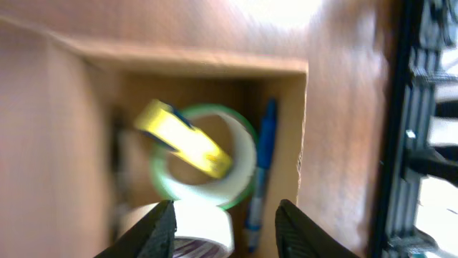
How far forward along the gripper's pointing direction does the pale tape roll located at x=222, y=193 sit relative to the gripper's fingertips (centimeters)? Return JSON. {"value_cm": 9.4}
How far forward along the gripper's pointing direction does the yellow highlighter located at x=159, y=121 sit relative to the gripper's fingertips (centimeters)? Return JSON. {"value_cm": 6.8}
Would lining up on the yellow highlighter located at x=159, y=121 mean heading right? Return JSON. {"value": false}
